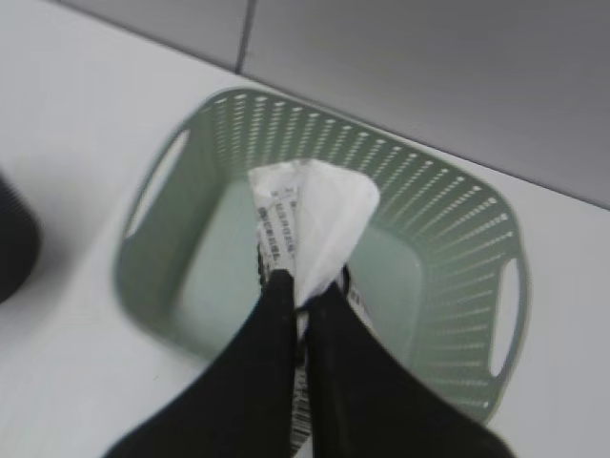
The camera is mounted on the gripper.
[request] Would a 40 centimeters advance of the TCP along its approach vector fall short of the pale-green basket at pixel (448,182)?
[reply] no
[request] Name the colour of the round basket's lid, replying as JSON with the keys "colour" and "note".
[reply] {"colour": null, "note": "The basket has no lid; its top is open."}
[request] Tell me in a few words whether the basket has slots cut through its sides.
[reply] Yes, it does.
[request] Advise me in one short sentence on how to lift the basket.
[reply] Hold it by the handle openings on opposite sides and keep it level.
